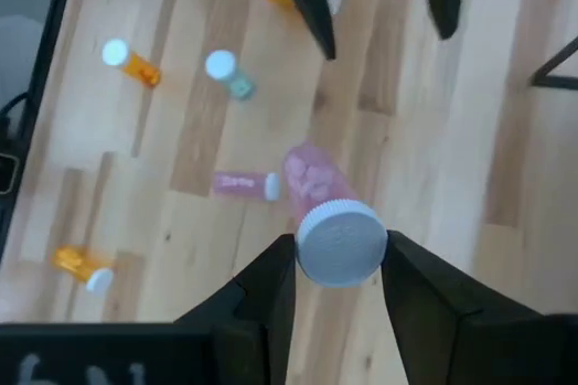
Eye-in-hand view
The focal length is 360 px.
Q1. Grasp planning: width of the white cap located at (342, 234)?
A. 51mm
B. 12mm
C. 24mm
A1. C. 24mm

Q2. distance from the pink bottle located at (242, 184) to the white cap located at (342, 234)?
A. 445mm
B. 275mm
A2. B. 275mm

